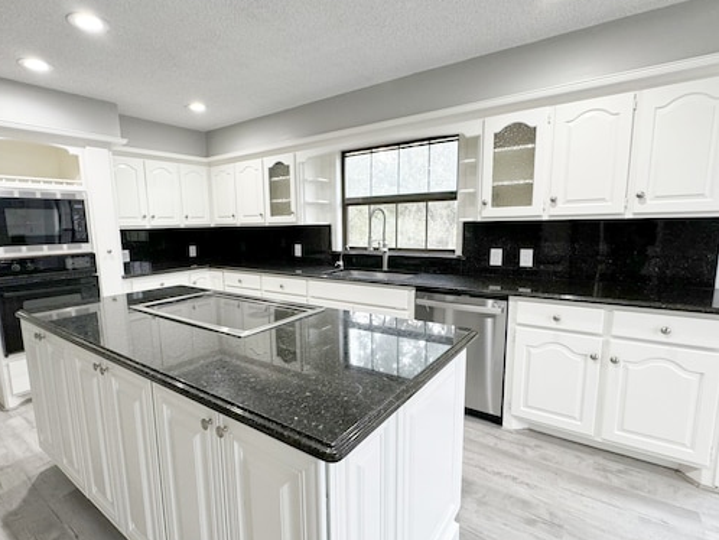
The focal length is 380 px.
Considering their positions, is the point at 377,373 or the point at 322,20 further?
the point at 322,20

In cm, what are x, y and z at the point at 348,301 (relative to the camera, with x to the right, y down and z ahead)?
(-11, 26, 313)

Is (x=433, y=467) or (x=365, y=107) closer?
(x=433, y=467)

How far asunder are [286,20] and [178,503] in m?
2.36

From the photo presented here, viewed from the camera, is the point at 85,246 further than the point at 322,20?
Yes

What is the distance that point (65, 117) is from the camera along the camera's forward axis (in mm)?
2947

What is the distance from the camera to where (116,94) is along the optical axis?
3.07 metres

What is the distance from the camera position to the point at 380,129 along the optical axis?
3116mm

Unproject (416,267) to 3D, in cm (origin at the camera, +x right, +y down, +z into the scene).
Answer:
(47, -1, 334)

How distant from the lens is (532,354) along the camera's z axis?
2397 millimetres

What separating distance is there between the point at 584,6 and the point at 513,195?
3.41 feet

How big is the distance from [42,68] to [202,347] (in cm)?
263

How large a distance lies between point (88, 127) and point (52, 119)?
26 cm

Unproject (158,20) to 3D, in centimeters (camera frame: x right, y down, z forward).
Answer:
(-112, -137, 203)

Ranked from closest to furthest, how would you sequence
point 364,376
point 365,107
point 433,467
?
point 364,376, point 433,467, point 365,107

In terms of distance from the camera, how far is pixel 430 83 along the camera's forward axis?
294 cm

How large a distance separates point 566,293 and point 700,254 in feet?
2.68

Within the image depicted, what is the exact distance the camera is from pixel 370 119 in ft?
10.6

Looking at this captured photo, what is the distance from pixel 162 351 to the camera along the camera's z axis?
4.15 feet

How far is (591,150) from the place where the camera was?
7.76 ft

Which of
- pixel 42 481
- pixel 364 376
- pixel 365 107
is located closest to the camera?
pixel 364 376

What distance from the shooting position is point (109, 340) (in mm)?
1367

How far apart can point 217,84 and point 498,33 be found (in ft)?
6.77
